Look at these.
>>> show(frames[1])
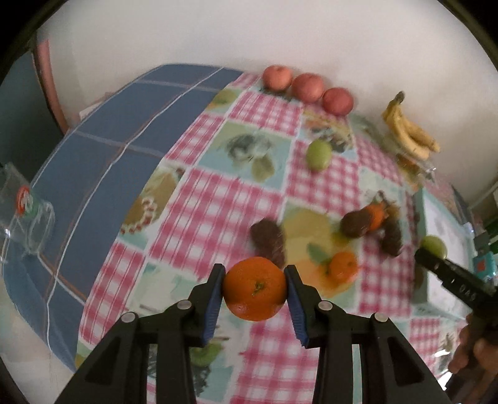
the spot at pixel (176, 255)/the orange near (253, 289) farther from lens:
the spot at pixel (176, 255)
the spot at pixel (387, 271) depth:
21.1 centimeters
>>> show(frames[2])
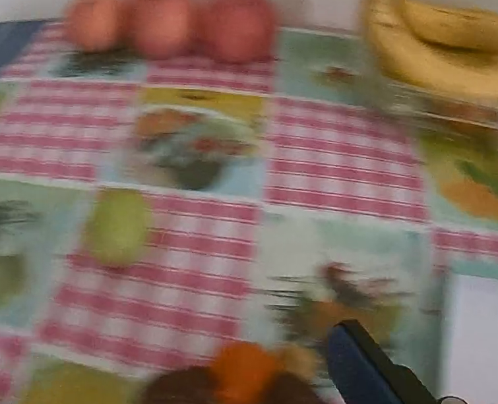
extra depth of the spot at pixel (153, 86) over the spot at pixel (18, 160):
5.8 centimeters
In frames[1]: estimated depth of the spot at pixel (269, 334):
15.8 centimeters
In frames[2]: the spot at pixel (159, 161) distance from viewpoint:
29.3 centimeters
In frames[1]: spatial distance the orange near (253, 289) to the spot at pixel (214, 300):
2.1 centimeters
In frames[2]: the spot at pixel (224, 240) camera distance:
26.0 centimeters
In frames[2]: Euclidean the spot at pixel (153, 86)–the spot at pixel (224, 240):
17.1 centimeters
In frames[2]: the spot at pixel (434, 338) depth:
22.7 centimeters
